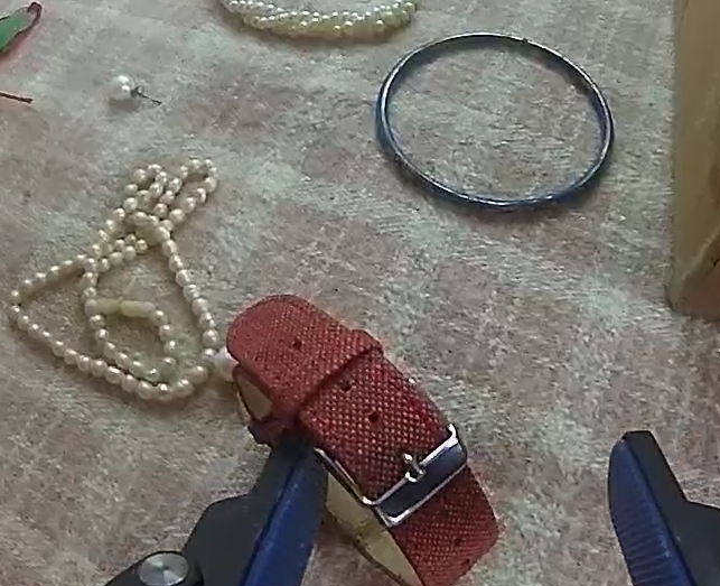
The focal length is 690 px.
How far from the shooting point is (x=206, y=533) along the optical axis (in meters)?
0.089

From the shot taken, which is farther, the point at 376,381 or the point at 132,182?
the point at 132,182

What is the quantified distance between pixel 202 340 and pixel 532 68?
0.131 m

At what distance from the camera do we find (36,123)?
0.205 m

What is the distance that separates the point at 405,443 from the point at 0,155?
16.8 cm

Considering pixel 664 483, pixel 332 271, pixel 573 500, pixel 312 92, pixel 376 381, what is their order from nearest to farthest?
pixel 664 483
pixel 376 381
pixel 573 500
pixel 332 271
pixel 312 92

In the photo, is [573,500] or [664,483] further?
[573,500]

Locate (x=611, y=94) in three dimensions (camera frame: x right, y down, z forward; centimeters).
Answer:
(7.9, -6.3, 20.3)

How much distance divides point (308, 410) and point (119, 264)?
9.5 centimetres

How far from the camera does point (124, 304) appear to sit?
173 millimetres

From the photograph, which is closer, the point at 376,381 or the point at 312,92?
the point at 376,381

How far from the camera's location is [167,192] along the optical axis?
0.190 m

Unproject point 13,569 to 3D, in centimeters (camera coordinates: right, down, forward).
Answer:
(-8.7, 6.7, 14.5)

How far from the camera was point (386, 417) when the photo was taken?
110mm

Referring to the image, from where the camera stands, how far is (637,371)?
16.2cm

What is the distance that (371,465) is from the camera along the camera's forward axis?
0.352ft

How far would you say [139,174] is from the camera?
0.193m

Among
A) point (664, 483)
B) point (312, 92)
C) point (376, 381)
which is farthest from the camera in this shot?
point (312, 92)

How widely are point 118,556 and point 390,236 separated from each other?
106mm

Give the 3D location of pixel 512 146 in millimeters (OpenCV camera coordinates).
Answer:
(44, -43, 193)

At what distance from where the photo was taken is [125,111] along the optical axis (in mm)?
205

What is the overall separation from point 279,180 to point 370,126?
32mm

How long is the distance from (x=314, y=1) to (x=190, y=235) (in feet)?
0.327
